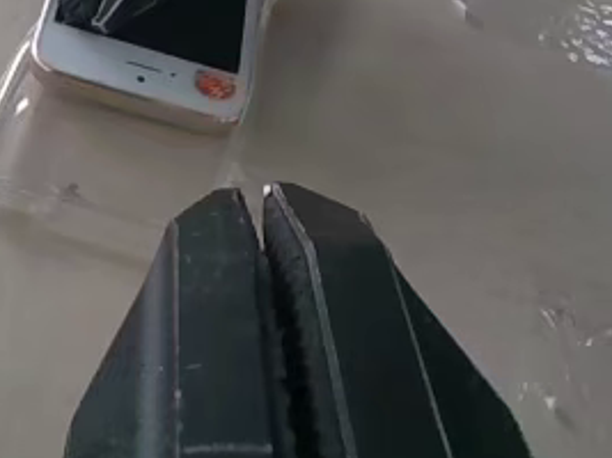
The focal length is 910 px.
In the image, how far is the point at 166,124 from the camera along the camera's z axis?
226mm

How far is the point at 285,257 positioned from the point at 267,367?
0.047 feet

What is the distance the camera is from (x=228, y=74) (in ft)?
0.758

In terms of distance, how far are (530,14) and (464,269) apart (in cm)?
13.4

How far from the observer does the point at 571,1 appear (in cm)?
34.0

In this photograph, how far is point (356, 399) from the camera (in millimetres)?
65

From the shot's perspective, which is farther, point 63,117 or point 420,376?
point 63,117

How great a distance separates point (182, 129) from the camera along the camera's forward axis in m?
0.227

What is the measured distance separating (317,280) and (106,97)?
0.158 m

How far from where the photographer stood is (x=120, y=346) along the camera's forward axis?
0.072m

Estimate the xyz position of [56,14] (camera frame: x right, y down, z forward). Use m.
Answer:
(-0.064, -0.055, 0.222)

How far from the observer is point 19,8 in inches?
9.29

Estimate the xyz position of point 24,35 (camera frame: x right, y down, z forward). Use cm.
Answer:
(-7.5, -5.2, 23.0)

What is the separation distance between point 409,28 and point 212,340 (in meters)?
0.239

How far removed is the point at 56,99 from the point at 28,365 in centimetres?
7.8

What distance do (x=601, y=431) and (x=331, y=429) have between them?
0.162 m

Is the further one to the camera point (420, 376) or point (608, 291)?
point (608, 291)

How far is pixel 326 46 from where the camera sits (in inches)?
10.68

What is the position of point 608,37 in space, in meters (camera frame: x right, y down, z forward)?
(0.106, -0.068, 0.331)

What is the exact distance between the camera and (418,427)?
65 millimetres
